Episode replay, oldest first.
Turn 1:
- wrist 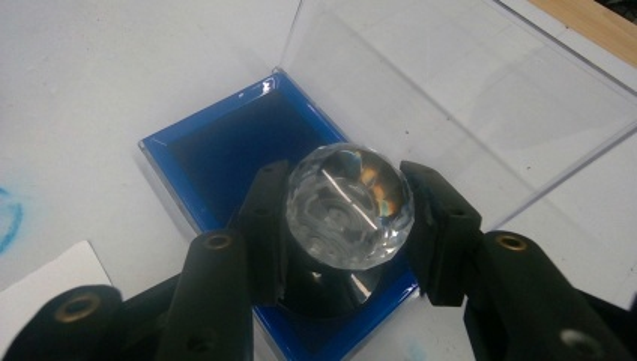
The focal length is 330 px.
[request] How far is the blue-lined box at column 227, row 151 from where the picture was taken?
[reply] 6.4 inches
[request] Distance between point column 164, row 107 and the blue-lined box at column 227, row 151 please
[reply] 2.3 inches
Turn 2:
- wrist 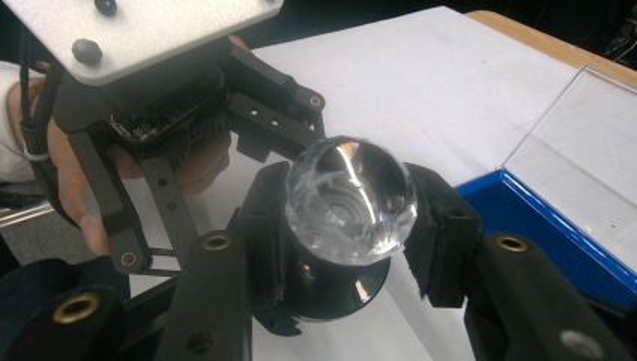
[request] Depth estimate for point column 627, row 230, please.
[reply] 8.9 inches
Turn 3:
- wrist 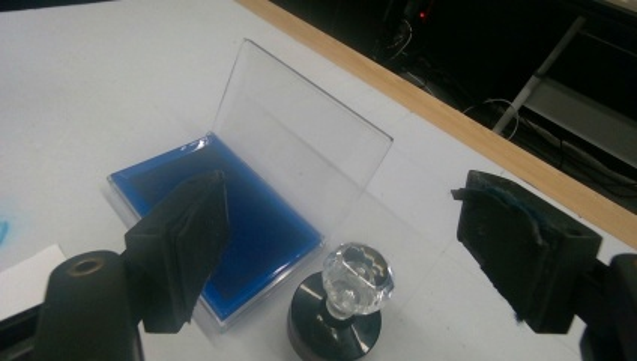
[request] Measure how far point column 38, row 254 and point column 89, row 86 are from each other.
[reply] 7.2 inches
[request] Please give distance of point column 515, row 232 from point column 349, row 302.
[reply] 3.4 inches
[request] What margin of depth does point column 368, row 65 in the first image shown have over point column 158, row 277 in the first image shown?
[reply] 2.9 inches
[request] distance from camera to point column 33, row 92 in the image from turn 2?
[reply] 7.0 inches
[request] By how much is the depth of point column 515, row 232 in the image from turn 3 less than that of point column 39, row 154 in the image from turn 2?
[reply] 3.9 inches
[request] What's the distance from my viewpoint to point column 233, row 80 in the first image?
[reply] 8.0 inches
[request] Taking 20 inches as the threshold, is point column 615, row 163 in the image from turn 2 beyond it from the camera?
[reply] No
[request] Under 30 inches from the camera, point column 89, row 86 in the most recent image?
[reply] Yes
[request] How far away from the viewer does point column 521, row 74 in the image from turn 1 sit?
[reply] 9.0 inches
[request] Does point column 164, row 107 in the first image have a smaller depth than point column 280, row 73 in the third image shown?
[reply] Yes
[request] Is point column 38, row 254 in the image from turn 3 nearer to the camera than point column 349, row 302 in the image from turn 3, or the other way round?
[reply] Point column 349, row 302 in the image from turn 3
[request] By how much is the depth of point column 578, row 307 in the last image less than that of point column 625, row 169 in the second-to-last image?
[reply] 8.0 inches
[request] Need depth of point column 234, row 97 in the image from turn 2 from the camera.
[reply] 5.8 inches
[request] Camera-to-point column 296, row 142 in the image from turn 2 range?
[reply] 5.9 inches
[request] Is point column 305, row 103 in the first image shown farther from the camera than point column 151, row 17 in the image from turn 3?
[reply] No
